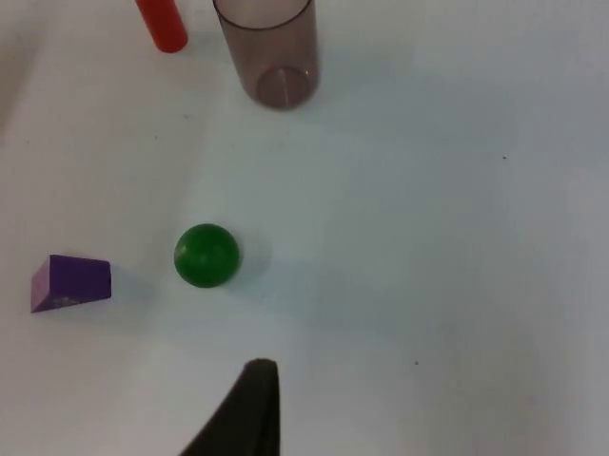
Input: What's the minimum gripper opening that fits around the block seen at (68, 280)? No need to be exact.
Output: The physical width of the block seen at (68, 280) comes out to 34 mm.
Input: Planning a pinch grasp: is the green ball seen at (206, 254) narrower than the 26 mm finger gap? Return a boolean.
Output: False
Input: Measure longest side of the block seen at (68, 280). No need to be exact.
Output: The longest measurement of the block seen at (68, 280) is around 55 mm.
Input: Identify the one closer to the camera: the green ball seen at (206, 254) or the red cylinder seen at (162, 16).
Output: When the green ball seen at (206, 254) and the red cylinder seen at (162, 16) are compared by distance to the camera, the closer is the green ball.
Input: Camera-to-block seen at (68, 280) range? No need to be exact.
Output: From the lens, the block seen at (68, 280) is about 398 mm away.
